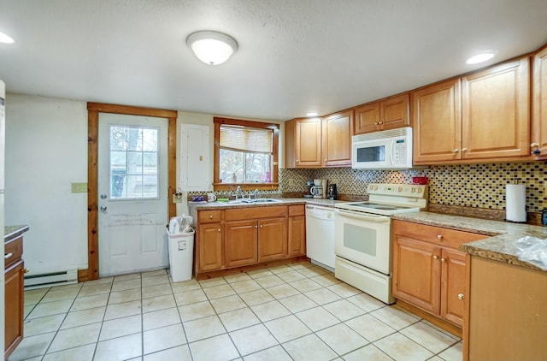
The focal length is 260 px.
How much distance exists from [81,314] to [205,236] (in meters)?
1.29

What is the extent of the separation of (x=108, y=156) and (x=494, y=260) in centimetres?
369

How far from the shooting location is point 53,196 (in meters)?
2.92

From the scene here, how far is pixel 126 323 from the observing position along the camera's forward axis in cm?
214

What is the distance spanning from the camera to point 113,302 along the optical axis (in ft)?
8.25

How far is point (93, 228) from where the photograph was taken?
3088mm

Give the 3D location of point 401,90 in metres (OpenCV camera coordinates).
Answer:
(1.30, -0.92, 2.63)

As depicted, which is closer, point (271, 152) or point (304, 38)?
point (304, 38)

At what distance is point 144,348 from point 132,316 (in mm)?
546

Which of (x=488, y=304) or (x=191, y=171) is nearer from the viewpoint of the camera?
(x=488, y=304)

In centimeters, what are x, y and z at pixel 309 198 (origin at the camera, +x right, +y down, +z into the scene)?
(56, 28, 400)

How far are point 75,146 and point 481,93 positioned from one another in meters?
4.10

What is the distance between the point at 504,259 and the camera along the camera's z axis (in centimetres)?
117

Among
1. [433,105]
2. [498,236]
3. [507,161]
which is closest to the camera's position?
[498,236]

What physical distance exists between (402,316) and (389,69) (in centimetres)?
212

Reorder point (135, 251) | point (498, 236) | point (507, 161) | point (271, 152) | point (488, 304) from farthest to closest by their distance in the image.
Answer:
point (271, 152), point (135, 251), point (507, 161), point (498, 236), point (488, 304)

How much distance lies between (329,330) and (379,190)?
1747 mm

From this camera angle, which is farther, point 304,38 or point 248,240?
point 248,240

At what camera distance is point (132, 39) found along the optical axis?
167cm

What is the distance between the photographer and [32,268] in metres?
2.83

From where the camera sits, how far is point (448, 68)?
2.10 meters

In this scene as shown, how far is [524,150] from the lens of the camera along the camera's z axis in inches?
73.5

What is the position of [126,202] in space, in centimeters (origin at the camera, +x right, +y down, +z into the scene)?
(-184, 27, 324)
